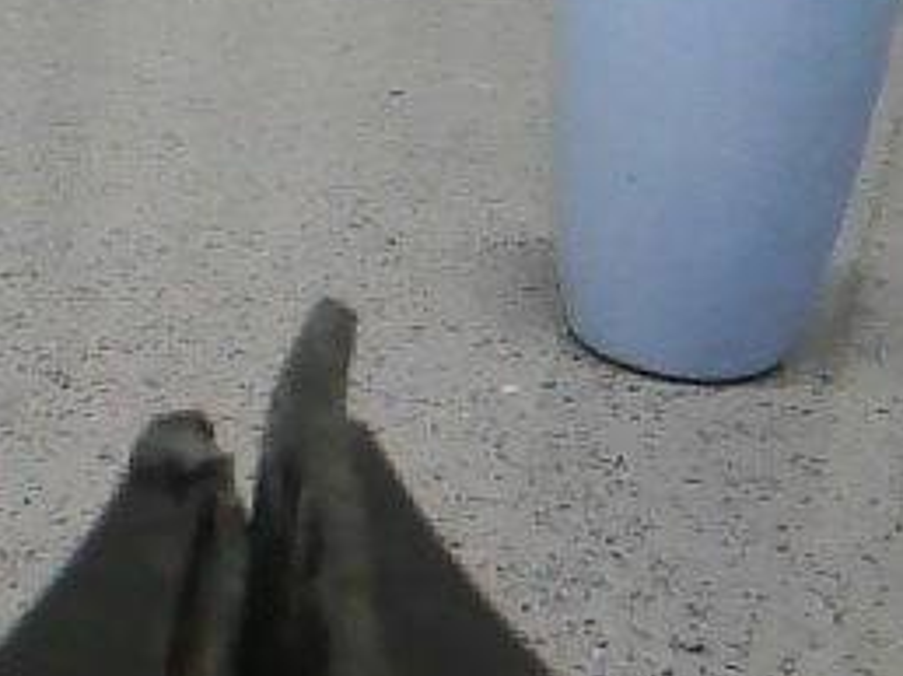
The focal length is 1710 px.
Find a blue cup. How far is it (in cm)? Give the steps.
Location: (729, 15)
Edge pixels: (557, 120), (861, 146)
Size in the image = √((861 − 557)² + (146 − 120)²) = 305 px
True size ≈ 6.7 cm
Depth = focal length × true size / size in the image = 1710 × 6.7 / 305 = 37.6 cm
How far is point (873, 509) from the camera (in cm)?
34.9
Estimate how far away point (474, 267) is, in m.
0.466
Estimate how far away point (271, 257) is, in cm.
46.4
